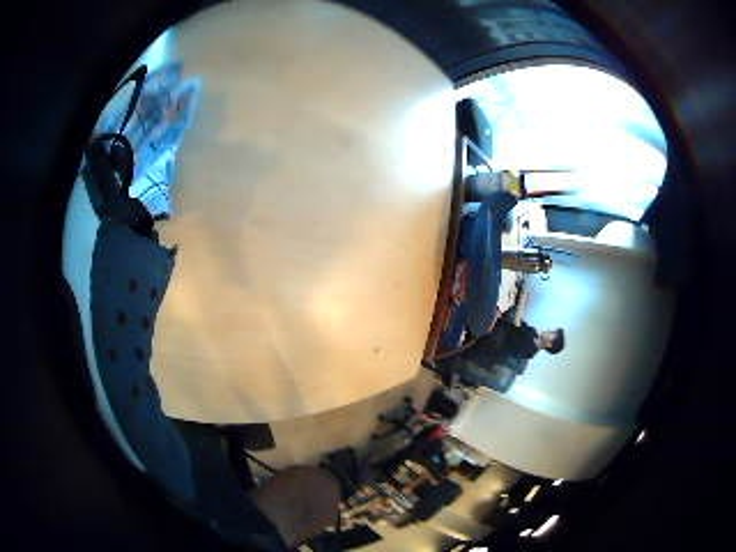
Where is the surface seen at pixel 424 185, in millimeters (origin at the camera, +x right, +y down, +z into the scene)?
(95, -120, 301)

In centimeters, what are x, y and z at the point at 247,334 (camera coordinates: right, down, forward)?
(-13.5, 9.0, 15.6)

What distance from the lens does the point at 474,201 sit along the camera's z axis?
0.393 m

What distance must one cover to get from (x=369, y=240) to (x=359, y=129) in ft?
0.510

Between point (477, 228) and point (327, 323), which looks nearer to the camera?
point (327, 323)

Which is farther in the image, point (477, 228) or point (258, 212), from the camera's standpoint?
point (477, 228)

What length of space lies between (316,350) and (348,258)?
0.424 feet

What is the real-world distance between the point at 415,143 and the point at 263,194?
0.260m

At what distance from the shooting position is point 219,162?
120 mm

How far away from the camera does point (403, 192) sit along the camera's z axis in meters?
0.273

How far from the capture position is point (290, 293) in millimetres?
185

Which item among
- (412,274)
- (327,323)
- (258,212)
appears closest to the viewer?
(258,212)

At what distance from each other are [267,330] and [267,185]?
156 mm

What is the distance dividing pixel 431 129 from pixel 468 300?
0.359 m

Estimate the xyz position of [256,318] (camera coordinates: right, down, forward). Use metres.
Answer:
(-0.124, 0.072, 0.163)

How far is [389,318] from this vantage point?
0.279 metres

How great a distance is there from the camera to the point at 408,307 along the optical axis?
303mm

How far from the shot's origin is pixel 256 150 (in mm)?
141

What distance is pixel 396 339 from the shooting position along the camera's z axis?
0.966ft

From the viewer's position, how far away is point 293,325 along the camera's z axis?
188mm

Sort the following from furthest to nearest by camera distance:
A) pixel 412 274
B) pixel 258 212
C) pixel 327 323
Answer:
pixel 412 274
pixel 327 323
pixel 258 212

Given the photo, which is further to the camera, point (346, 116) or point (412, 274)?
point (412, 274)

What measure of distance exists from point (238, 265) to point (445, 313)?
14.23 inches
